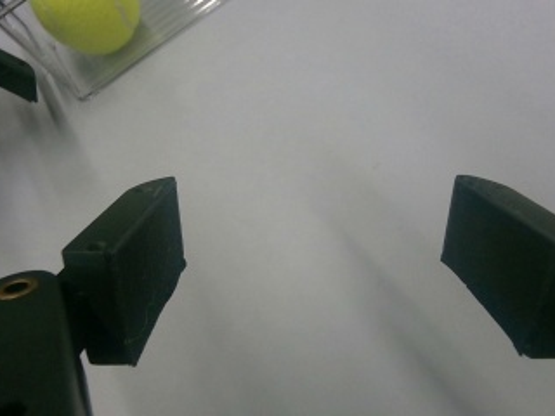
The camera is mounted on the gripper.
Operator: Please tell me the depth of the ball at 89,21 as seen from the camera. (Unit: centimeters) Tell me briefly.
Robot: The range from the camera to the ball at 89,21 is 24.7 centimeters.
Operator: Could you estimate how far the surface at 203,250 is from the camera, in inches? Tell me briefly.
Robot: The surface at 203,250 has a depth from the camera of 7.6 inches.
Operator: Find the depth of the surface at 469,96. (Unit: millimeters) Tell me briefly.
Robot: The range from the camera to the surface at 469,96 is 191 millimeters.
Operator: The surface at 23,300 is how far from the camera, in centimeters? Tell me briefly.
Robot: The surface at 23,300 is at a depth of 6.5 centimeters.
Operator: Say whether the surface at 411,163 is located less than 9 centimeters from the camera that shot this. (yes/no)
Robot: no
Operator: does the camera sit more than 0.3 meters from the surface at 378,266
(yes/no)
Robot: no
